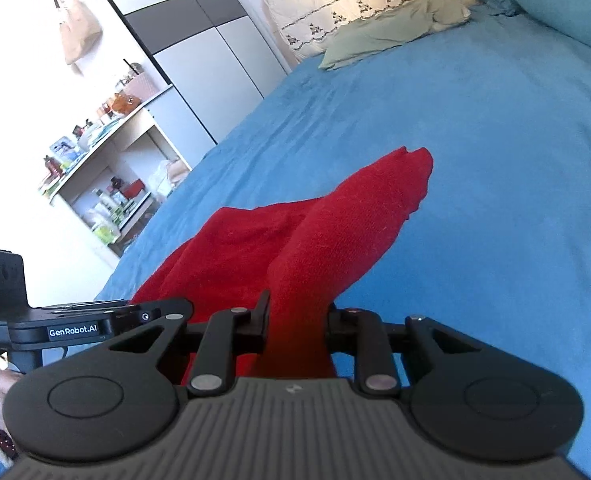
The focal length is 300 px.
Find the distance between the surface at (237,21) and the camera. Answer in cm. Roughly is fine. I'd estimate 138cm.
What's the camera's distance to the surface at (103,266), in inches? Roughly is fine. Somewhere near 49in.
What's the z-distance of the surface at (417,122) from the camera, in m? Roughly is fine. 0.44m or so.
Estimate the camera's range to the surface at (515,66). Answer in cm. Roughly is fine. 39cm from the camera.
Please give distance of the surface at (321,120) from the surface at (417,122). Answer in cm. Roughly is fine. Around 29cm.
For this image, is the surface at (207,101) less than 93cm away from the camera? No.
